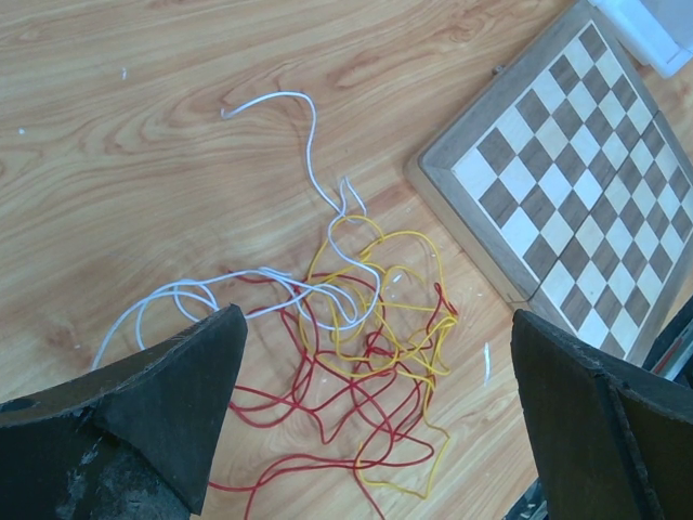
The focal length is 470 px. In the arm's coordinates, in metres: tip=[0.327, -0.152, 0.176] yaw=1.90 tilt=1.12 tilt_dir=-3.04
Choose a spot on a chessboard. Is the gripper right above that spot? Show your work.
Chessboard: pixel (554, 178)
Spot straight below the gripper: (261, 330)
Gap right in the image ≈ 0.239 m
Gap up in the image ≈ 0.136 m
Image right, in the arm's axes = (cos(yaw), sin(yaw)) = (cos(1.90), sin(1.90)) = (-0.323, 0.946)
Image up, in the arm's axes = (-sin(yaw), cos(yaw)) = (-0.946, -0.323)
Move = gap right * image right + gap up * image up = 0.239 * (-0.323, 0.946) + 0.136 * (-0.946, -0.323) = (-0.206, 0.182) m
New position = tip + move = (0.327, -0.152) + (-0.206, 0.182) = (0.121, 0.030) m
Length of the move = sqrt((-0.206)^2 + 0.182^2) = 0.275 m
Lined up (within 0.02 m)? 0.275 >= 0.02, so no
